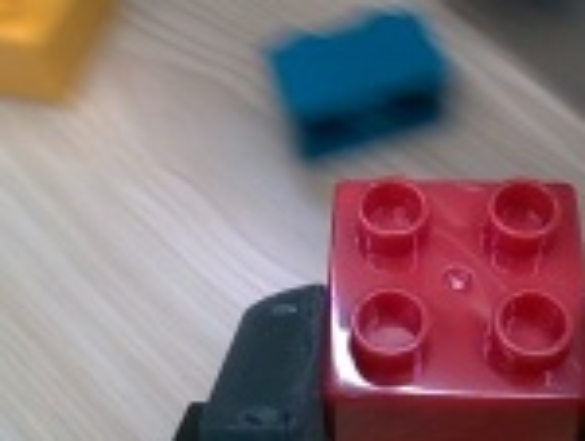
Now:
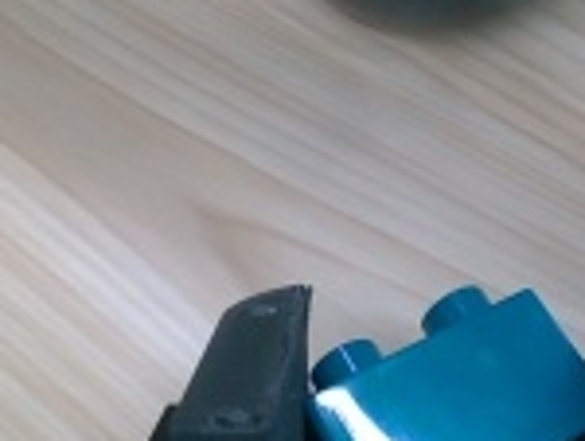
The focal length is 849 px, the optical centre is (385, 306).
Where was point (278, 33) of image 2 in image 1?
out of view
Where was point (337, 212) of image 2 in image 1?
out of view
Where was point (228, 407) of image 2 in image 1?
on the gripper
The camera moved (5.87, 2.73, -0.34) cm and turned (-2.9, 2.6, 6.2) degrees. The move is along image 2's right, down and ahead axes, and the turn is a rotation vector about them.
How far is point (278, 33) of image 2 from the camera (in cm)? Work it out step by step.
Same point in image 1: out of view, so can't triangulate
Depth by eye ≈ 15.7 cm
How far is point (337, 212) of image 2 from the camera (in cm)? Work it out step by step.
Same point in image 1: out of view, so can't triangulate
Depth by eye ≈ 13.9 cm
